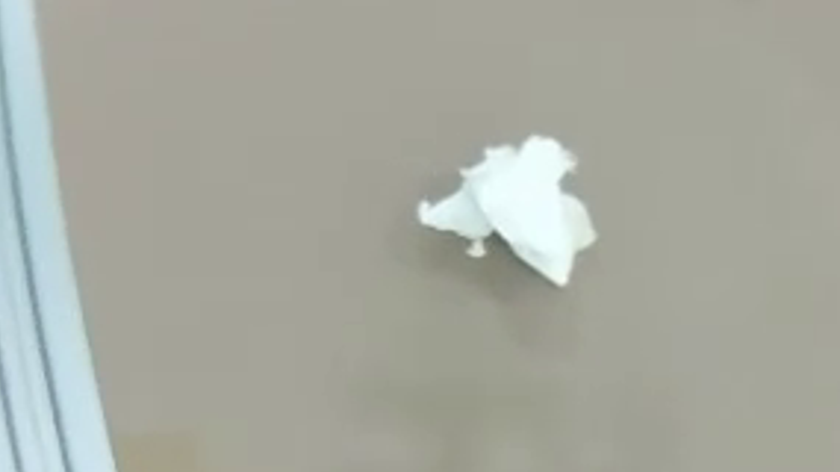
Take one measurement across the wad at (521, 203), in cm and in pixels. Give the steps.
True size ≈ 6.0 cm
Edges: (466, 168), (588, 245)
Size in pixels = √((588 − 466)² + (245 − 168)²) = 144 px
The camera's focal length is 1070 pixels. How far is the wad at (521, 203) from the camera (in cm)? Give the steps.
Depth = focal length × true size / size in pixels = 1070 × 6.0 / 144 = 44.6 cm
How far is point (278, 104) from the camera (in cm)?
45.1
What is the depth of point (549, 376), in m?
0.442
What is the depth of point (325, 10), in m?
0.459
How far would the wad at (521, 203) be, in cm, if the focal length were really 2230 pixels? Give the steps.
Depth = focal length × true size / size in pixels = 2230 × 6.0 / 144 = 92.9 cm
